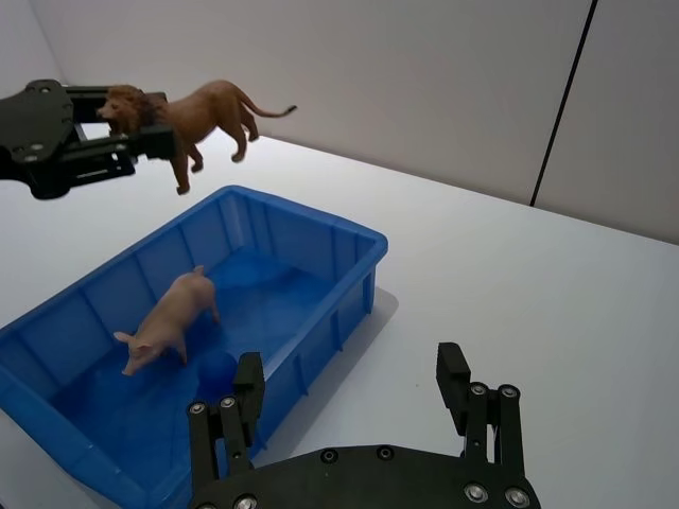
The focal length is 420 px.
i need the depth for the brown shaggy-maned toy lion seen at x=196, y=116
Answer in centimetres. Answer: 26.8 centimetres
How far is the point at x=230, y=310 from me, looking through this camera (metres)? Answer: 0.372 metres
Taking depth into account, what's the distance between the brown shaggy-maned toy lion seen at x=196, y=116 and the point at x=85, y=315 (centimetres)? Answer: 17.3 centimetres
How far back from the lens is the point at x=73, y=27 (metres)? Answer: 0.778 metres
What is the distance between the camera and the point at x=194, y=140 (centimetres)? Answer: 27.5 centimetres
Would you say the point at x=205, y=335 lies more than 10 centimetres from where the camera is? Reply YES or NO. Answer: YES
